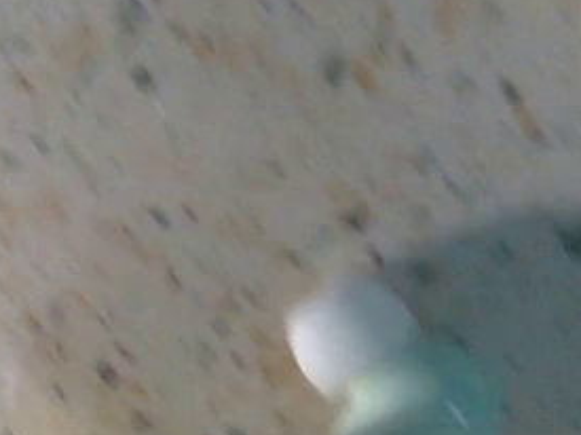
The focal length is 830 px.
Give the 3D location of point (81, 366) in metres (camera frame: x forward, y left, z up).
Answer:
(0.090, 0.023, -0.017)

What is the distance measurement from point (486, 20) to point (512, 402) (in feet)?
0.133

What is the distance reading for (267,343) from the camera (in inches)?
3.54

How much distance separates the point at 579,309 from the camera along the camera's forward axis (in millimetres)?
91

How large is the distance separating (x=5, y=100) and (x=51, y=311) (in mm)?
23

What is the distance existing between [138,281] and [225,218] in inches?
0.46

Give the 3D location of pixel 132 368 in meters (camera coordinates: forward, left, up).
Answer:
(0.090, 0.018, -0.017)

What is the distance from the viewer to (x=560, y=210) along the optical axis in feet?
0.290

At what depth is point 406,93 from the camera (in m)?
0.085

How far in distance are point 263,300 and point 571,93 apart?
3.7 centimetres

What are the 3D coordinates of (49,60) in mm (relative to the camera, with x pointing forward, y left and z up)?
(83, 24, 16)

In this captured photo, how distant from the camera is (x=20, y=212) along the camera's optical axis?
0.282ft

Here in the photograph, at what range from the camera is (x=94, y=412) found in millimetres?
91

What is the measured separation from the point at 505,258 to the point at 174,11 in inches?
1.67

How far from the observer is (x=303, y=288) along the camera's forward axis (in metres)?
0.089

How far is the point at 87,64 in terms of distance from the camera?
0.083m

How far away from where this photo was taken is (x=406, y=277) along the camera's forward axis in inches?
3.51
